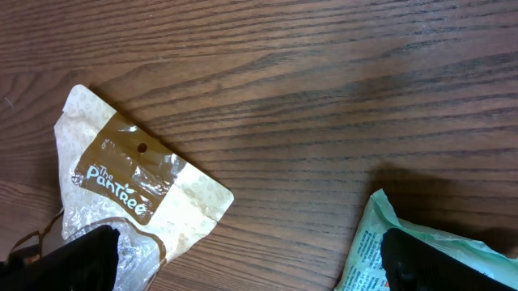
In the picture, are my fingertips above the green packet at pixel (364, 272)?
yes
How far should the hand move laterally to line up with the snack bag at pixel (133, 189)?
9.9 cm left
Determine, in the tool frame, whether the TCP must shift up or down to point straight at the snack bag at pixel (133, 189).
down
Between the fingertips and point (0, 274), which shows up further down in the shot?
point (0, 274)
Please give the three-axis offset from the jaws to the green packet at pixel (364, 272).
6.1 cm right, 5.7 cm down, 3.4 cm forward
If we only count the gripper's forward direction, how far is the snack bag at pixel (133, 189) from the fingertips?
10.3 cm
